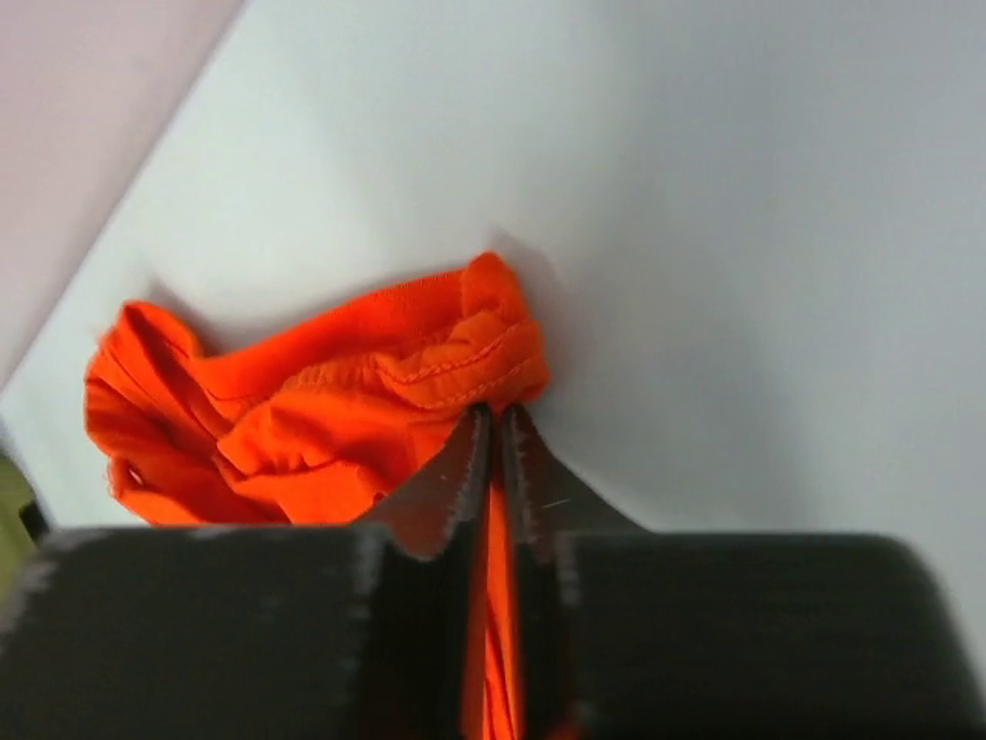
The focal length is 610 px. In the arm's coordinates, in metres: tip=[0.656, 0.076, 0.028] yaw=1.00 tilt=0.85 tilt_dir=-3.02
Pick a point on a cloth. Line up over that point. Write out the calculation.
Cloth: at (296, 427)
Where the gripper would land: (506, 436)
Offset right in the picture ≈ -0.062 m
Offset up in the picture ≈ -0.005 m
Picture right, in the arm's axes = (cos(yaw), sin(yaw)) = (cos(1.00), sin(1.00)) = (0.540, 0.841)
Picture up, in the arm's axes = (-sin(yaw), cos(yaw)) = (-0.841, 0.540)
Move = offset right × picture right + offset up × picture up = -0.062 × (0.540, 0.841) + (-0.005) × (-0.841, 0.540) = (-0.029, -0.055) m
New position = tip + move = (0.656, 0.076) + (-0.029, -0.055) = (0.627, 0.021) m
Distance to move = √((-0.029)² + (-0.055)²) = 0.062 m
Lined up before moving (within 0.02 m)? 0.062 ≥ 0.02, so no
